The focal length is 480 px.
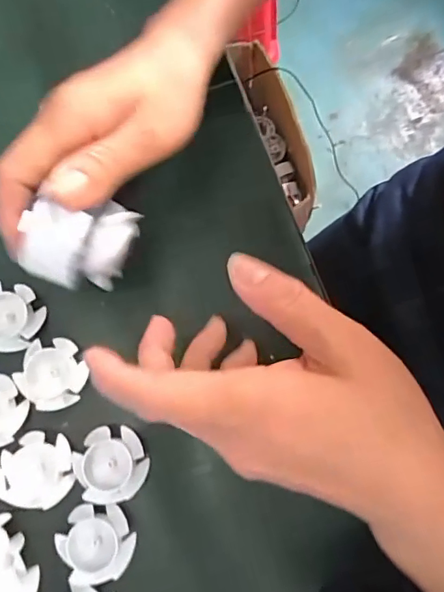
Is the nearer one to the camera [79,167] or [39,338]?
[79,167]

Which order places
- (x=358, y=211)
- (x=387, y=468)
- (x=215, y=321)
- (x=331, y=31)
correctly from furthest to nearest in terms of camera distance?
(x=331, y=31) → (x=358, y=211) → (x=215, y=321) → (x=387, y=468)

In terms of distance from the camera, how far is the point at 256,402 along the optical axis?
0.174 m

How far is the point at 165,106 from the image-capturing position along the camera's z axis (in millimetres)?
230

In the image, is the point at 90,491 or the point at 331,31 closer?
the point at 90,491

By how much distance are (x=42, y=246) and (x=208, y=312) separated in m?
0.121

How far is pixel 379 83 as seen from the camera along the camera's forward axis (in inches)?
44.39

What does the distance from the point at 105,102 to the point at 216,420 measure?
149mm

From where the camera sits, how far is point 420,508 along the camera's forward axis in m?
0.182

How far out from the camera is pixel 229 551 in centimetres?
34.3

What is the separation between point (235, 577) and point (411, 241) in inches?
12.98

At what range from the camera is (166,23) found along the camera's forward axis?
9.87 inches

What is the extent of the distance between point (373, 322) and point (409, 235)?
0.303 feet

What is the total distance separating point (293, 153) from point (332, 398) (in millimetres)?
789

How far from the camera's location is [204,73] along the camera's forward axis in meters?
0.244

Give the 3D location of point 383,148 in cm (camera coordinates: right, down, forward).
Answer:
(37.4, -34.1, 110.7)

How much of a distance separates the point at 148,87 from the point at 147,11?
0.530 feet

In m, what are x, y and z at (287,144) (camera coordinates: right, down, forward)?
(0.124, -0.287, 0.908)

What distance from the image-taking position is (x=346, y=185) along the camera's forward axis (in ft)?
3.562

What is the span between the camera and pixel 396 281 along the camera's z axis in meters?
0.461

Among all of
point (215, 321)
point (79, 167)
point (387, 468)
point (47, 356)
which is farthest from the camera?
point (47, 356)

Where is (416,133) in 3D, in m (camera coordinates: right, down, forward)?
(0.449, -0.375, 1.106)

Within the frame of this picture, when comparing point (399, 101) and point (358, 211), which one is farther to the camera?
point (399, 101)
